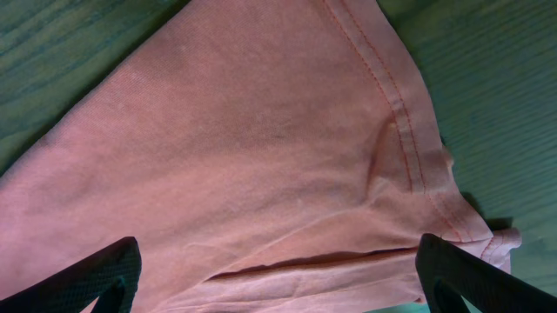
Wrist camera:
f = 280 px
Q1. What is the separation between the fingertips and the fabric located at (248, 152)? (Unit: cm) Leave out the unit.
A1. 7.8

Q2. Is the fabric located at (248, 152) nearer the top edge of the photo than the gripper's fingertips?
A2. yes

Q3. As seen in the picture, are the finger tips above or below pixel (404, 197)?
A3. below

